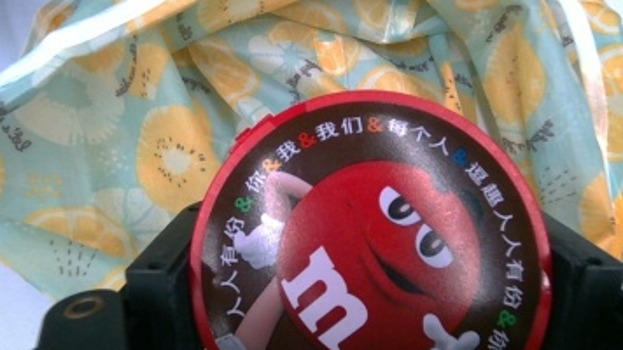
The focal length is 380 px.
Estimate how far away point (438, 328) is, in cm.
5.8
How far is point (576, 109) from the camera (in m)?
0.14
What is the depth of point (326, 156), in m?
0.06
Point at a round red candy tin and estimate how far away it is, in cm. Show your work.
Location: (371, 252)
Endpoints: (192, 248), (546, 244)
Apparent size = sqrt((546 - 192)**2 + (248 - 244)**2) = 354 px
Real size ~ 5.6 cm
Distance from the camera = focal length * real size / apparent size = 380 * 5.6 / 354 = 6.0 cm
